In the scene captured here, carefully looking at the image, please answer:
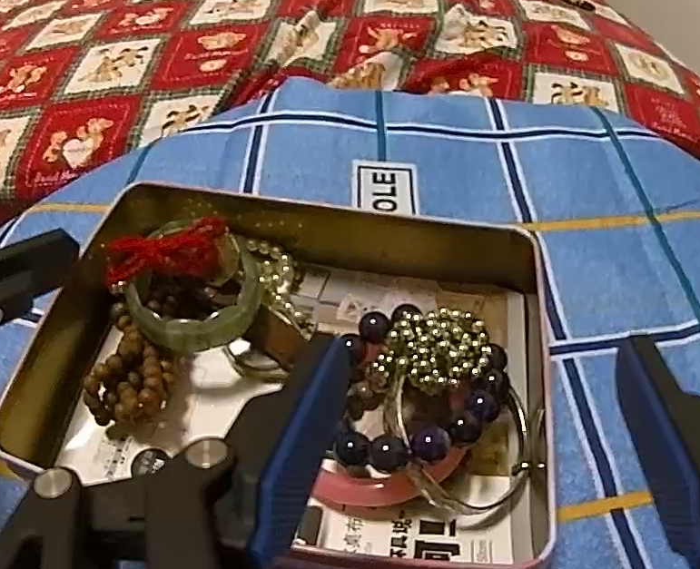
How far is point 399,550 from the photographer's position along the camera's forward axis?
0.606 feet

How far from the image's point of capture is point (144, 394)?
20.2cm

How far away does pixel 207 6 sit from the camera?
504mm

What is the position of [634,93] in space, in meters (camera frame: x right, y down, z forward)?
(0.249, -0.167, 0.424)

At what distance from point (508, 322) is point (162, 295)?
0.158 meters

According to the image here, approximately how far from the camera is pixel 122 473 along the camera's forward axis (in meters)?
0.208

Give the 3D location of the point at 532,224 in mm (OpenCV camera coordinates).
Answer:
(99, -32, 291)

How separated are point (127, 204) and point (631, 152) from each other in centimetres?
30.0

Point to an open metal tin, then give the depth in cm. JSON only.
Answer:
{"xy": [312, 211], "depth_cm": 24.9}

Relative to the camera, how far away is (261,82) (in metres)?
0.405

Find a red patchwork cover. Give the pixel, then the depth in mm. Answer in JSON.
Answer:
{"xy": [176, 21], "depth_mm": 478}

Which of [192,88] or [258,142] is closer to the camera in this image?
[258,142]

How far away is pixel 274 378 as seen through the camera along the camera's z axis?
0.237 meters

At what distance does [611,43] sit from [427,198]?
0.348 m

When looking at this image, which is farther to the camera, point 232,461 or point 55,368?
point 55,368

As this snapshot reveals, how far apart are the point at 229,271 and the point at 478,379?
111 millimetres

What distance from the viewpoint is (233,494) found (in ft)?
0.258

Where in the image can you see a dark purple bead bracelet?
(427, 435)

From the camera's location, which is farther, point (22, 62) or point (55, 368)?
point (22, 62)

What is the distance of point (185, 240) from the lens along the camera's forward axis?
22.6 centimetres

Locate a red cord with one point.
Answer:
(172, 250)
